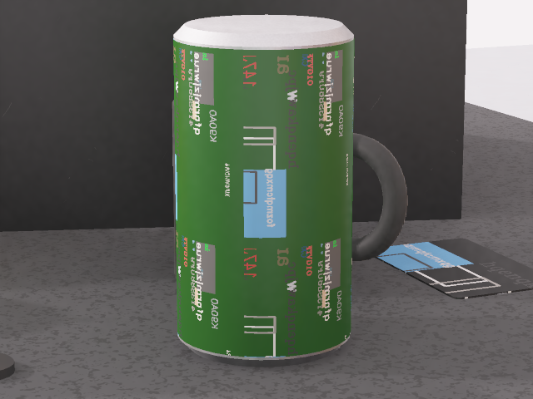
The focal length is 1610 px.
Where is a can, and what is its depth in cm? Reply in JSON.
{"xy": [264, 187], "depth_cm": 56.8}
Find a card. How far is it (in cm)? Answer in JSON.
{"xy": [460, 268], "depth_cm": 71.5}
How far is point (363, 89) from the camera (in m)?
0.79
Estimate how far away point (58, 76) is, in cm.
76.9
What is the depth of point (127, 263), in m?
0.73
